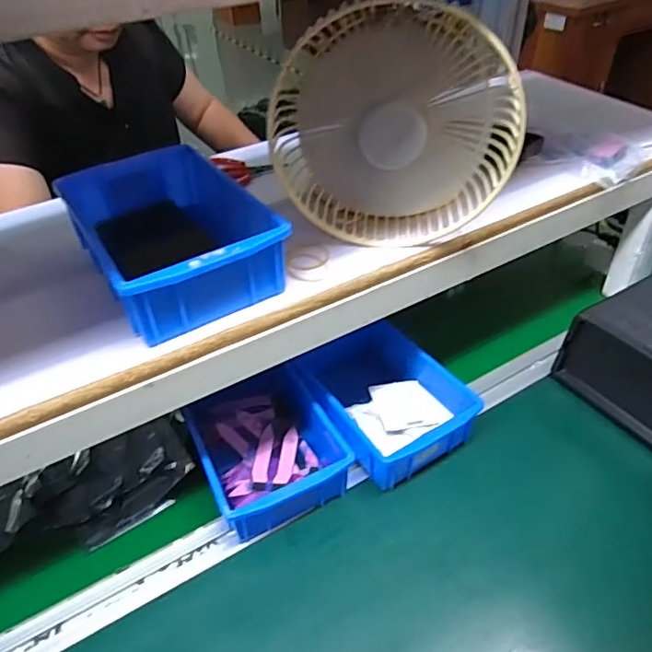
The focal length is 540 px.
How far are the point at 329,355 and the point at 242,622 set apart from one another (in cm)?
32.1

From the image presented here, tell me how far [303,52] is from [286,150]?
0.245 feet

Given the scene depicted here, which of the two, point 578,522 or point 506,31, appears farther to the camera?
point 506,31

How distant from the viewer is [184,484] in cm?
56.5

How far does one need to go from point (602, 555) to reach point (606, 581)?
2.7 centimetres

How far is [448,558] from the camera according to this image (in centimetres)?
52.1

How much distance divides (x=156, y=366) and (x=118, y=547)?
0.250 m

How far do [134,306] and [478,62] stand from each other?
1.041ft

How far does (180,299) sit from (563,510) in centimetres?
43.5

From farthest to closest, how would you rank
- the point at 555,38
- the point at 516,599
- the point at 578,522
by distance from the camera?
the point at 555,38 > the point at 578,522 > the point at 516,599

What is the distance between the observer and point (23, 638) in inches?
18.45

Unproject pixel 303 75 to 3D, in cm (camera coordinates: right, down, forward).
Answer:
(-1.8, -19.7, 42.8)

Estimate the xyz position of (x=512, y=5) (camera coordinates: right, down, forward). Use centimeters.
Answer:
(26.4, -45.3, 76.9)

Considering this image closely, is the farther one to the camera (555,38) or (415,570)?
(555,38)

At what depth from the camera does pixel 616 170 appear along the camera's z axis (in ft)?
1.848

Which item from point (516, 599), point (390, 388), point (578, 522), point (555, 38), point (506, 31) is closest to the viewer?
point (516, 599)

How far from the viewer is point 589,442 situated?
0.609 m

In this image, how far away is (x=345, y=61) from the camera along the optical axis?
424 millimetres

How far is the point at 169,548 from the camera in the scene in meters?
0.528

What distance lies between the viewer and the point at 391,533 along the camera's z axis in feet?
1.753

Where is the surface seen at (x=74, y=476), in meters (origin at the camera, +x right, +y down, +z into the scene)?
(-0.262, 0.157, 0.567)

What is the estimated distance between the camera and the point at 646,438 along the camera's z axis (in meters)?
0.595

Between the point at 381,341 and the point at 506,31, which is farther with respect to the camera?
the point at 506,31
